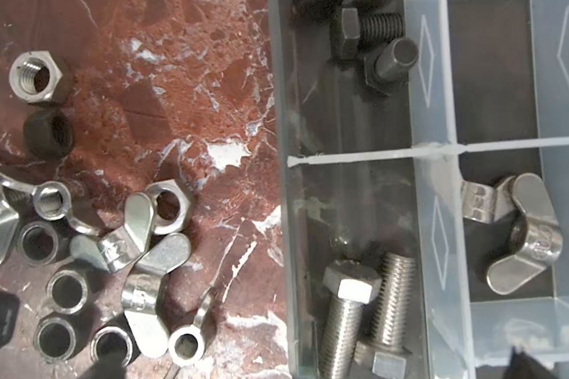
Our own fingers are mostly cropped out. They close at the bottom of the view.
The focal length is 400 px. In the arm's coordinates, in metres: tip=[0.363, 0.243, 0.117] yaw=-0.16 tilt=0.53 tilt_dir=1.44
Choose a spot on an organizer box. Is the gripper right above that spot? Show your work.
Organizer box: at (280, 99)
Going straight down, the gripper lands at: (310, 269)
Error right in the image ≈ -0.011 m
Error up in the image ≈ 0.072 m
Image right, in the arm's axes = (cos(yaw), sin(yaw)) = (cos(-0.16), sin(-0.16)) = (0.987, -0.159)
Image up, in the arm's axes = (-sin(yaw), cos(yaw)) = (0.159, 0.987)
Move = error right * image right + error up * image up = -0.011 * (0.987, -0.159) + 0.072 * (0.159, 0.987) = (0.001, 0.073) m
Goal = tip + move = (0.363, 0.243) + (0.001, 0.073) = (0.364, 0.316) m
Distance to move = sqrt(0.001^2 + 0.073^2) = 0.073 m
Lined up (within 0.02 m)? 0.073 >= 0.02, so no
